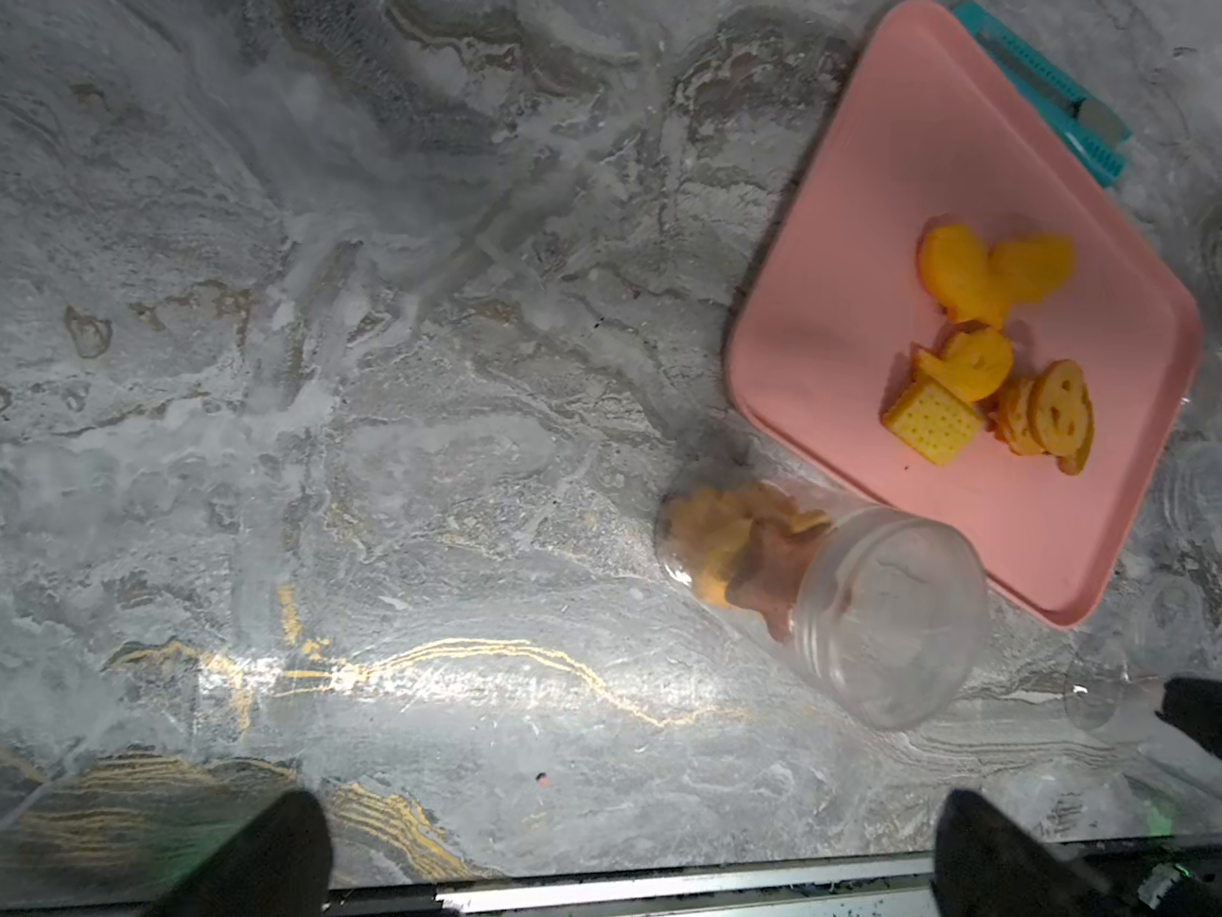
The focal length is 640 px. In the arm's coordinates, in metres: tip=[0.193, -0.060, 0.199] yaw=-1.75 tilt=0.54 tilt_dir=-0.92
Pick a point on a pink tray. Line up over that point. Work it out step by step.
Pink tray: at (935, 146)
Spot straight below the gripper: (467, 568)
Offset right in the image ≈ 0.243 m
Offset up in the image ≈ 0.192 m
Image right, in the arm's axes = (cos(yaw), sin(yaw)) = (cos(-1.75), sin(-1.75)) = (-0.178, -0.984)
Image up, in the arm's axes = (-sin(yaw), cos(yaw)) = (0.984, -0.178)
Move = offset right × image right + offset up × image up = 0.243 × (-0.178, -0.984) + 0.192 × (0.984, -0.178) = (0.146, -0.273) m
Goal = tip + move = (0.193, -0.060) + (0.146, -0.273) = (0.339, -0.333) m
Distance to move = √(0.146² + (-0.273)²) = 0.310 m
Already lined up (within 0.02 m)? 0.310 ≥ 0.02, so no
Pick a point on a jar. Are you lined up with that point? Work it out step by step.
Jar: at (841, 580)
Spot straight below the gripper: (467, 568)
Offset right in the image ≈ 0.096 m
Offset up in the image ≈ 0.012 m
Image right, in the arm's axes = (cos(yaw), sin(yaw)) = (cos(-1.75), sin(-1.75)) = (-0.178, -0.984)
Image up, in the arm's axes = (-sin(yaw), cos(yaw)) = (0.984, -0.178)
Move = offset right × image right + offset up × image up = 0.096 × (-0.178, -0.984) + 0.012 × (0.984, -0.178) = (-0.005, -0.097) m
Goal = tip + move = (0.193, -0.060) + (-0.005, -0.097) = (0.188, -0.157) m
Distance to move = √((-0.005)² + (-0.097)²) = 0.097 m
Lined up (within 0.02 m)? 0.097 ≥ 0.02, so no
